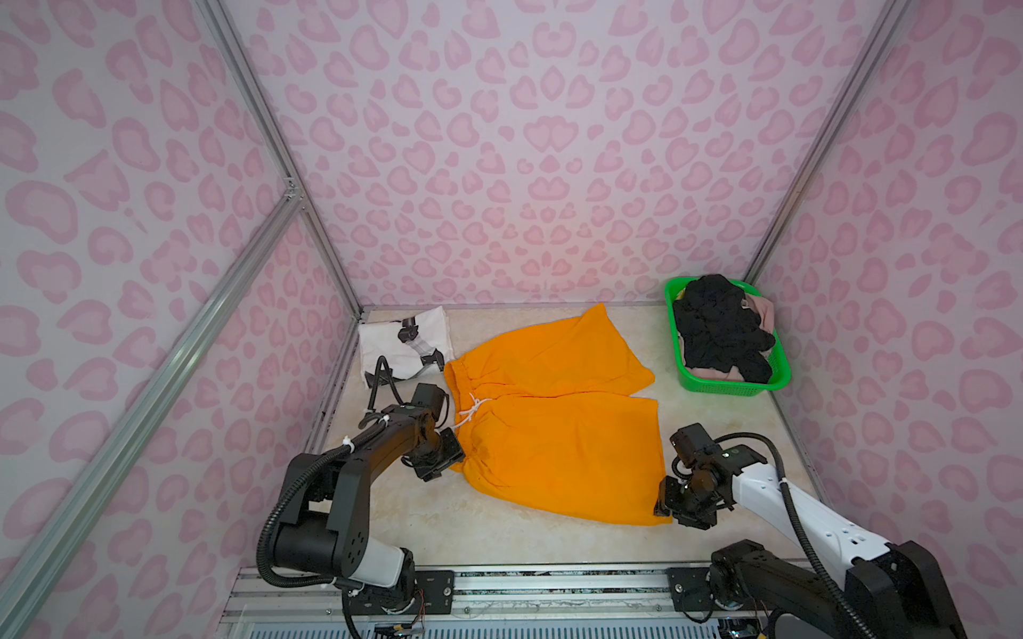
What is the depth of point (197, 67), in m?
0.694
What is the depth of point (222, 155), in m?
0.746
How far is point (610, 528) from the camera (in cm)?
82.2
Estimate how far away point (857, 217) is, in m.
0.821
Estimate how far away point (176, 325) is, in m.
0.657
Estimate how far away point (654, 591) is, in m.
0.756
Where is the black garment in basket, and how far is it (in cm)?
(719, 333), 102.0 cm
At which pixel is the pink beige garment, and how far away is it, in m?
(765, 309), 1.055 m
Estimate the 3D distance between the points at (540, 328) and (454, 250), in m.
0.333
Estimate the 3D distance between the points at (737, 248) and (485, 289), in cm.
73.1
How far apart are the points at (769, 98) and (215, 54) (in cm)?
107.8
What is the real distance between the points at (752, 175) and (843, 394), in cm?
54.0
